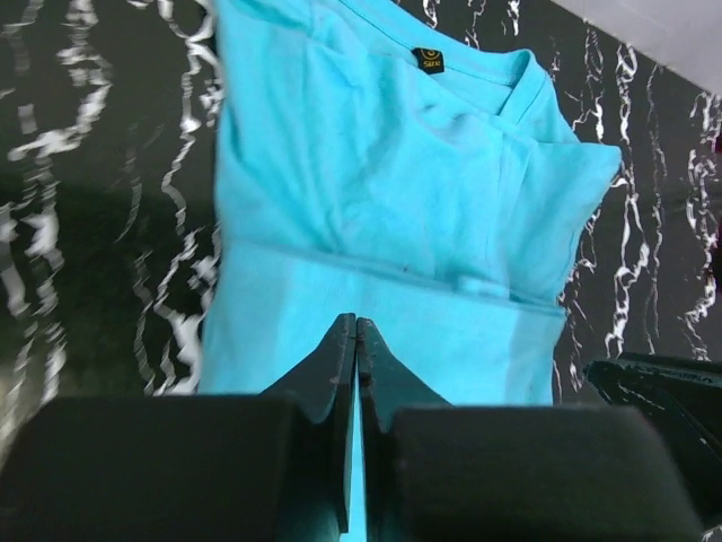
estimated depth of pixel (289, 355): 0.208 m
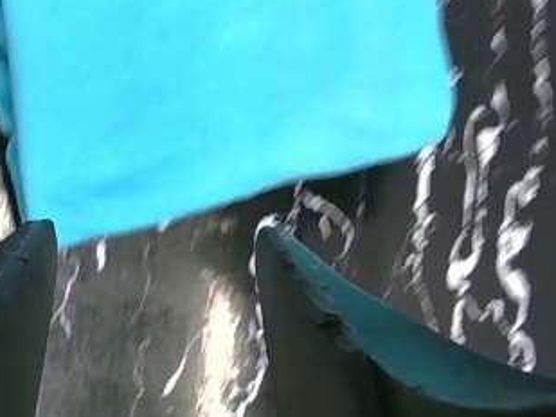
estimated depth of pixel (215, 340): 0.340 m
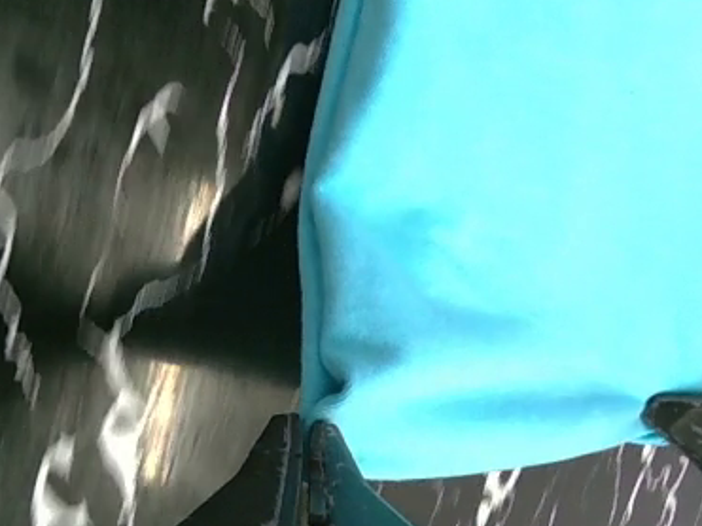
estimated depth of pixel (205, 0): 0.150 m
